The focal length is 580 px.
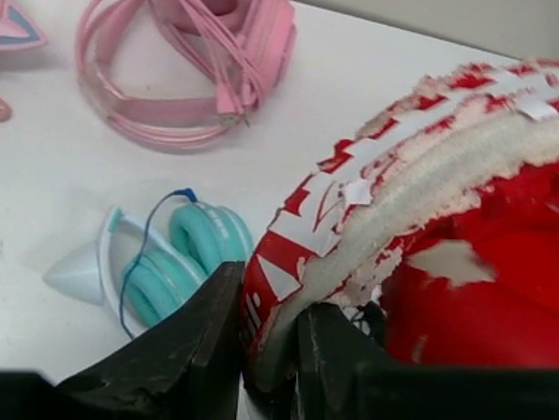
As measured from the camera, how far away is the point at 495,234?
128mm

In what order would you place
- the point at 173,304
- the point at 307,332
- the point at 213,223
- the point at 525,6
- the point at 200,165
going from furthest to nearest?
1. the point at 525,6
2. the point at 200,165
3. the point at 213,223
4. the point at 173,304
5. the point at 307,332

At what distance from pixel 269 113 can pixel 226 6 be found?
127 millimetres

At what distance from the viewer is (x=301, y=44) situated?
682mm

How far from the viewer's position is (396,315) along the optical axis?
0.404 feet

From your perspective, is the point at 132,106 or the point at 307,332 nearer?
the point at 307,332

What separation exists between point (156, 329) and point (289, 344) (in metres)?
0.028

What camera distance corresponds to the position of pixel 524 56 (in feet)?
2.738

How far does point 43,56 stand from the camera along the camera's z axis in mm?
549

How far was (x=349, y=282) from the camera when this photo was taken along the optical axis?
0.363ft

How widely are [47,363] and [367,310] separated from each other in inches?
17.11

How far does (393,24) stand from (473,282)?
691mm

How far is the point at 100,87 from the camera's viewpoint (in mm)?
520

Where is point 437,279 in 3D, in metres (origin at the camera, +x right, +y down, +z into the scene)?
(0.033, 0.015, 0.121)

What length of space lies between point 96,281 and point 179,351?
406 mm

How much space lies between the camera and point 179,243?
0.519 metres

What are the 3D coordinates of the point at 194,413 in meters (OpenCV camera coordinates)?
(-0.011, 0.025, 0.072)

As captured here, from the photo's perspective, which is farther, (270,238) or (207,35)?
(207,35)

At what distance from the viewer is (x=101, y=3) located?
55.6cm

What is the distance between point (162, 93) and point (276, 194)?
157mm

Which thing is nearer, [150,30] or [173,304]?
[173,304]

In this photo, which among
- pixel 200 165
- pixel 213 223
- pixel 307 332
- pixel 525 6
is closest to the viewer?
pixel 307 332

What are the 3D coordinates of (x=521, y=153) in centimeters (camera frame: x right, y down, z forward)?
(4.4, -1.0, 10.3)
